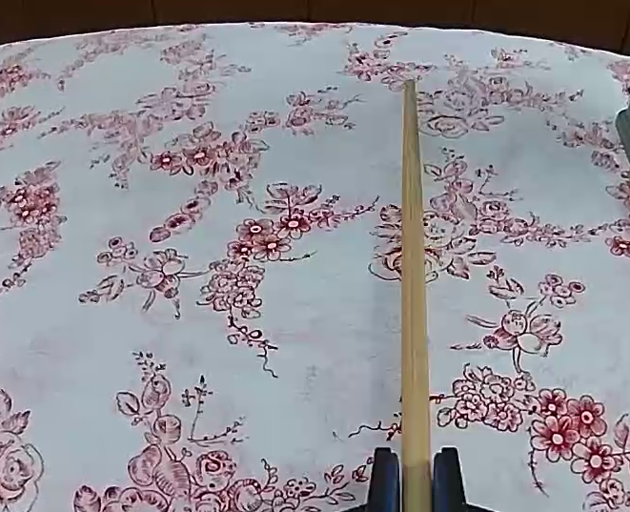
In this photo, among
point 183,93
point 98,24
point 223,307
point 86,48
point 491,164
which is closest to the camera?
point 223,307

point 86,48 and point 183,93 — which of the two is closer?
point 183,93

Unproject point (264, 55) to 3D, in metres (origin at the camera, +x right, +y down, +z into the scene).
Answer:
(-0.026, -0.093, 0.263)

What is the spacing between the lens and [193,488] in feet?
0.41

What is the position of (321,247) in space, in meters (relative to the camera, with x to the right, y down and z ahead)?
(0.002, -0.003, 0.177)

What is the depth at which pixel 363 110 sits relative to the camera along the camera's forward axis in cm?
23.0

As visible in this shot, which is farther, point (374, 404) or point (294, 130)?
point (294, 130)

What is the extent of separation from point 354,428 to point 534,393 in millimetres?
47

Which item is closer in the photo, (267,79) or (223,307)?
(223,307)

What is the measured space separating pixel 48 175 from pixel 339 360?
0.14m

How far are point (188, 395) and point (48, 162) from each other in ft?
0.43

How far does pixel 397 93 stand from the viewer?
0.782 ft

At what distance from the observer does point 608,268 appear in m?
0.17

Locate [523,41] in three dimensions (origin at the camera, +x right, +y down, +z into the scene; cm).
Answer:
(10.4, -11.5, 28.1)

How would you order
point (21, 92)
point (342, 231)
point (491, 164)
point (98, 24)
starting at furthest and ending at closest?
point (98, 24), point (21, 92), point (491, 164), point (342, 231)

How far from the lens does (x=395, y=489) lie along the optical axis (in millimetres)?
100

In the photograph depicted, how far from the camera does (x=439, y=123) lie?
0.22m

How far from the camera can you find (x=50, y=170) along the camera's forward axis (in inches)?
8.45

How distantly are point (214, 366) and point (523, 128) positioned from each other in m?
0.15

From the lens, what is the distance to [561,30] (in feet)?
4.04

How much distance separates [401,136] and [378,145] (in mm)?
11

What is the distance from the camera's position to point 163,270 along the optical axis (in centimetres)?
17.3

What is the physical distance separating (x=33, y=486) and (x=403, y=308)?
10.8 centimetres
